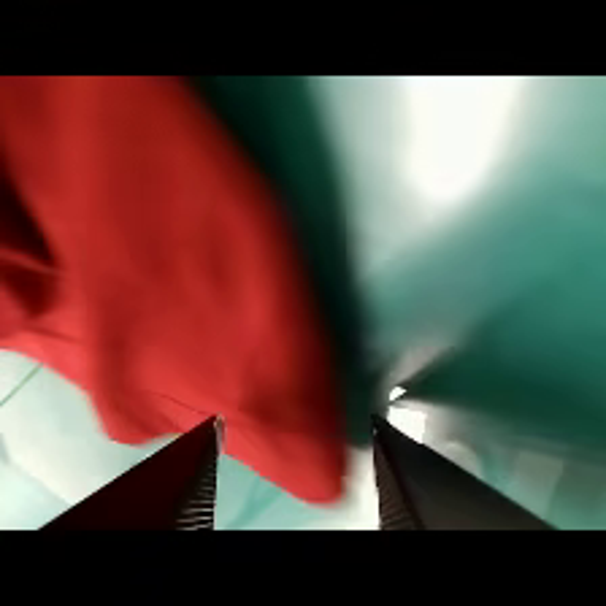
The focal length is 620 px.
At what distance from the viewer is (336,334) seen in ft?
0.49

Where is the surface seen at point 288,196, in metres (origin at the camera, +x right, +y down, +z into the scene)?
(0.005, -0.031, 0.135)

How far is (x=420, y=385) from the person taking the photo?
0.14 meters

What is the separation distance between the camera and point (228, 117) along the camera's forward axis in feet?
0.43

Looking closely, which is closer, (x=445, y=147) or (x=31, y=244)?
(x=445, y=147)

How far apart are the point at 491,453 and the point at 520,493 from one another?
0.47 inches

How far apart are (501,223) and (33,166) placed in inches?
4.49

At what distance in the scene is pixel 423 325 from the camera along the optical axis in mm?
133

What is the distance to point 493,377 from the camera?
12.9 centimetres

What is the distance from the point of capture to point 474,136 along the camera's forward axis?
0.10 metres

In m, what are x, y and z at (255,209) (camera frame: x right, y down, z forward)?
(-0.002, -0.027, 0.130)

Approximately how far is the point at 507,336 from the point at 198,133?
74 millimetres

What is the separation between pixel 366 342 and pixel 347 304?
10 millimetres

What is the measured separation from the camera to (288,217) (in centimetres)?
13.8

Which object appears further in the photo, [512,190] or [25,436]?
[25,436]

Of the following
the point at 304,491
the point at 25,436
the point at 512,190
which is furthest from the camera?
the point at 25,436

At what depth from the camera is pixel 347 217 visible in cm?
12.9

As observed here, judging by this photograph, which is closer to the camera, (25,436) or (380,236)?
(380,236)

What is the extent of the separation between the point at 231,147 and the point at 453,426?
3.12 inches

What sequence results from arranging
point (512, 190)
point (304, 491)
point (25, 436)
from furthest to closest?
point (25, 436) → point (304, 491) → point (512, 190)

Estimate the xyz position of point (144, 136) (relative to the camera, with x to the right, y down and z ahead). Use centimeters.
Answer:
(-2.5, -4.3, 13.3)

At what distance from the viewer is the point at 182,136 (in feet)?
0.42

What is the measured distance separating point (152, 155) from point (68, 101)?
0.080 feet
